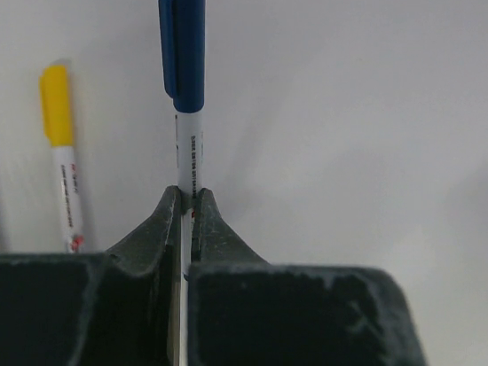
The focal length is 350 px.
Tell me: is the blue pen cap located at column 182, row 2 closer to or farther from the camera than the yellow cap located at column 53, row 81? closer
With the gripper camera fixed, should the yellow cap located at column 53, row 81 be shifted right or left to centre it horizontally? right
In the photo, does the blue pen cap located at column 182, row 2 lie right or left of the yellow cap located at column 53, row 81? right
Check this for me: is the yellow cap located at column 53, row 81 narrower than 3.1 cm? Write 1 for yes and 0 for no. 1
